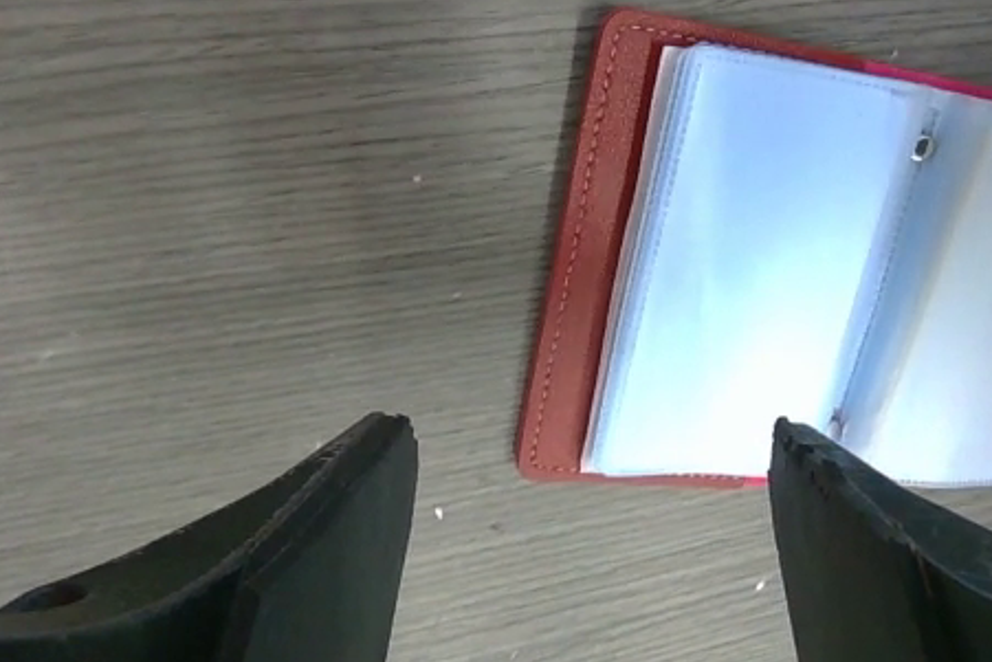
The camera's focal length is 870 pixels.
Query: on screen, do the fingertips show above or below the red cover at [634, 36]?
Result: below
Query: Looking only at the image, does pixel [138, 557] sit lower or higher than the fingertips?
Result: lower
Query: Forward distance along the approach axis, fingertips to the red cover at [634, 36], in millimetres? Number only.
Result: 70
